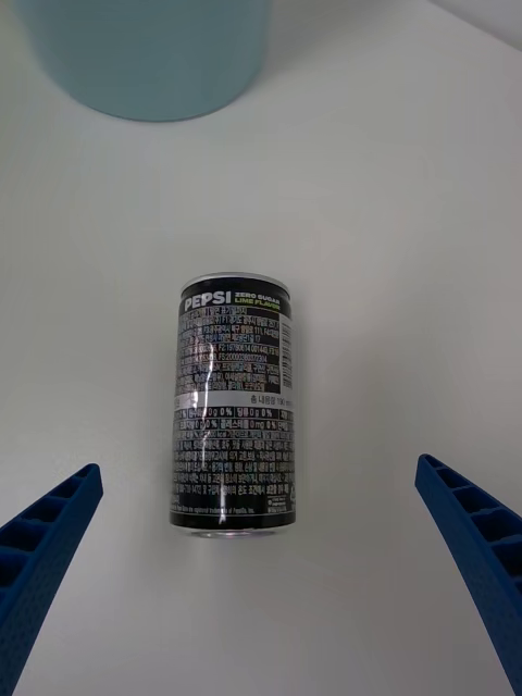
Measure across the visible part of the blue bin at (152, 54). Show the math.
Actual size: about 13.5 cm
Opposite edges: (39, 61), (263, 61)
Apparent size = 263 - 39 = 224 px
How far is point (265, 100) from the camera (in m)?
0.272
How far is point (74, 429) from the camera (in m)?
0.206
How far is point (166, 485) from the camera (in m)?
0.203
